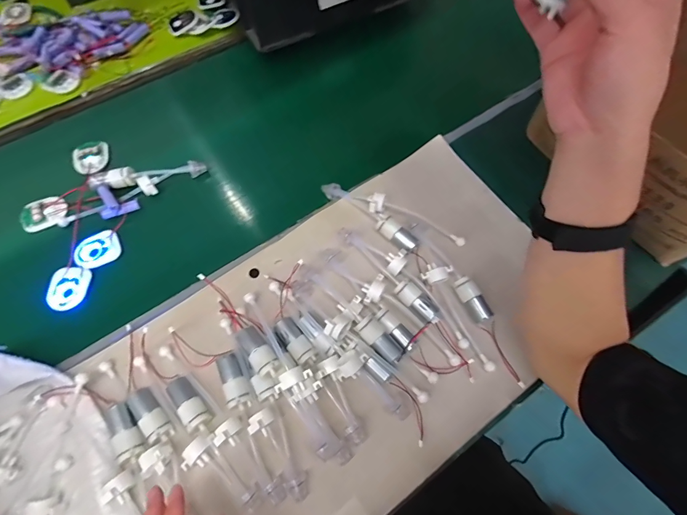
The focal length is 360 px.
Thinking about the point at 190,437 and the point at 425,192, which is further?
the point at 425,192

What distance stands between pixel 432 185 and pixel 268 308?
301 mm

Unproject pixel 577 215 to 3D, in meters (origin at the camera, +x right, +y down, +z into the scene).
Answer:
(0.192, -0.034, 0.298)

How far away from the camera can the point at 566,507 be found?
97.4 centimetres

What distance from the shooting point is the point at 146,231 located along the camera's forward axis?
1.768ft

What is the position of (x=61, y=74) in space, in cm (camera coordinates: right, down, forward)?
(-48.0, -31.1, 61.9)

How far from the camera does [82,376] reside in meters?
0.402

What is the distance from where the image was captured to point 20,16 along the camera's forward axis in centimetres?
70.0

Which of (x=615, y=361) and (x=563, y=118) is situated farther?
(x=615, y=361)

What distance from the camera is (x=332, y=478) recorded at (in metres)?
0.386

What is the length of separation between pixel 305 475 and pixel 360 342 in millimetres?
150

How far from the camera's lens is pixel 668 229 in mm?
428

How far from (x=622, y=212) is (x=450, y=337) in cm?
22.6

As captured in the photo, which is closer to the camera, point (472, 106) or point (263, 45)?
point (263, 45)

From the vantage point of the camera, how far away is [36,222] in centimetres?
51.6

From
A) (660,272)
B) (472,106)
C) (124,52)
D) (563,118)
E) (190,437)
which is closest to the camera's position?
(563,118)

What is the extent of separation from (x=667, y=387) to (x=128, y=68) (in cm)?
85.6

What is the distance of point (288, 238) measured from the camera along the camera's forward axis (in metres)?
0.490

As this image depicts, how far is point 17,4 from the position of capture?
2.375 feet

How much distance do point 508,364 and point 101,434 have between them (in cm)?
46.5

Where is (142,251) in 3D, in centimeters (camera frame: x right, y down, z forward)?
(-29.5, -0.9, 53.3)

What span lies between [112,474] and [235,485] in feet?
0.420

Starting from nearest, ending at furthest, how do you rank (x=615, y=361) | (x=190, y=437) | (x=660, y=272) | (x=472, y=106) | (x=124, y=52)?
(x=615, y=361) < (x=190, y=437) < (x=660, y=272) < (x=124, y=52) < (x=472, y=106)
